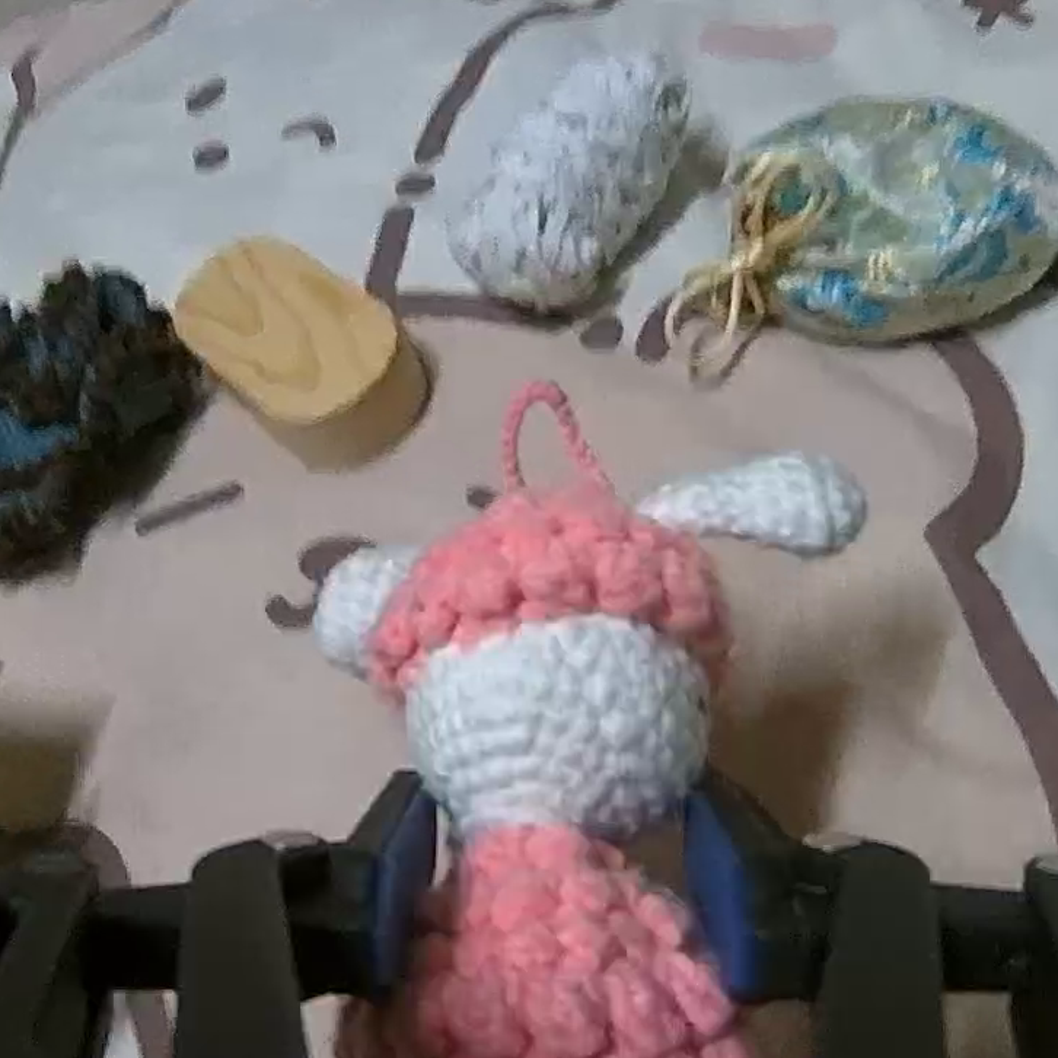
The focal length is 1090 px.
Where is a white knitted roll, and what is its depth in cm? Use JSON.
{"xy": [582, 171], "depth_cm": 26.6}
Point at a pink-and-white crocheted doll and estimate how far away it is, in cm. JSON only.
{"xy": [548, 650], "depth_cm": 12.6}
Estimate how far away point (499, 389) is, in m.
0.277
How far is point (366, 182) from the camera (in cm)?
33.9
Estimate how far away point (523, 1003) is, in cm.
9.7
